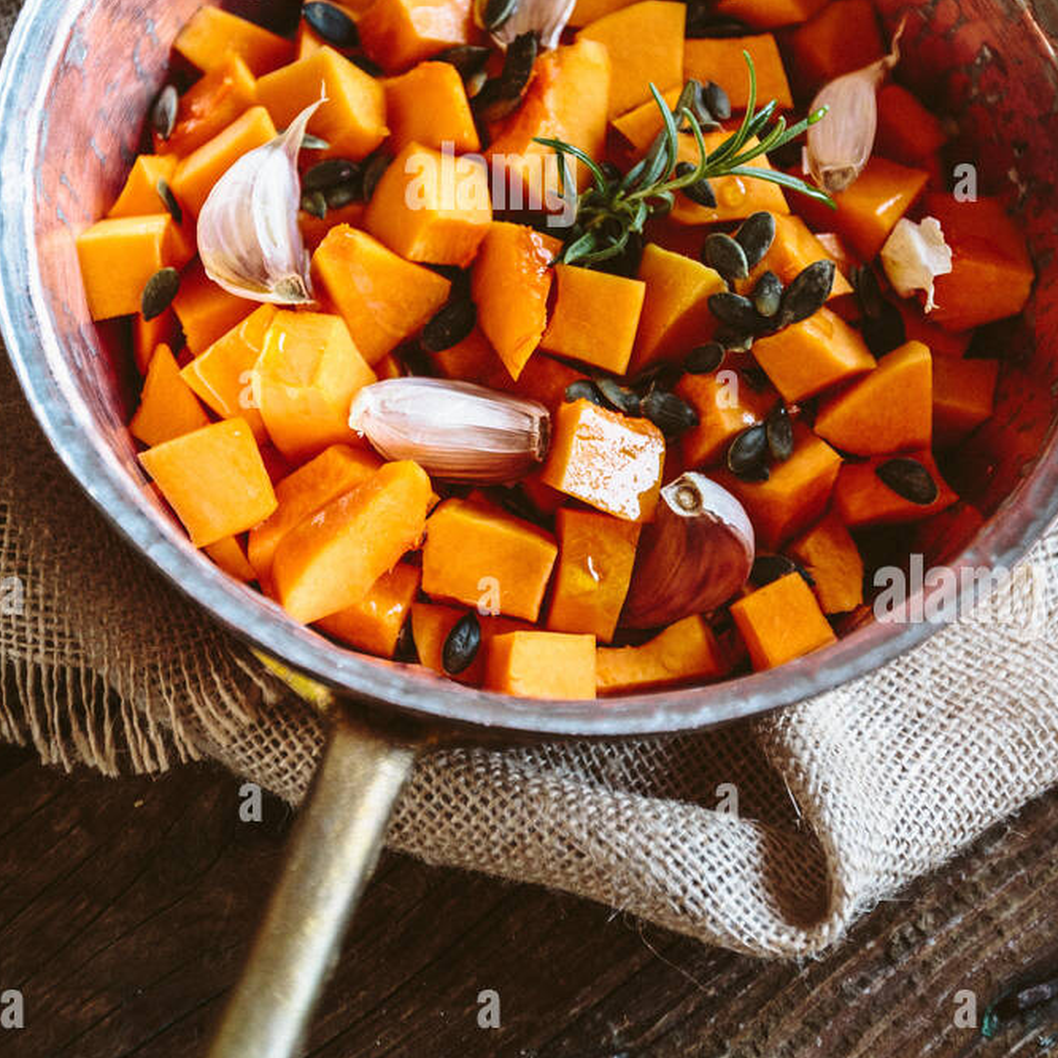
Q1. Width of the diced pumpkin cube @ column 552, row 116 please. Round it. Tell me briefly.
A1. About 2 centimeters across.

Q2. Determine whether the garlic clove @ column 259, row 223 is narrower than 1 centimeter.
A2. nope

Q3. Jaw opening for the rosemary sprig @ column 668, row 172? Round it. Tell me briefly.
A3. 3 centimeters

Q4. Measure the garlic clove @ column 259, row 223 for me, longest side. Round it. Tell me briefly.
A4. It's about 5 centimeters long.

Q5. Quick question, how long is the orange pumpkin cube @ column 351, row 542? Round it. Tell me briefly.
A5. I'd guess 4 centimeters.

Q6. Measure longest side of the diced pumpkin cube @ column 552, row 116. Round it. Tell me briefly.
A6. I make the diced pumpkin cube @ column 552, row 116 about 4 centimeters.

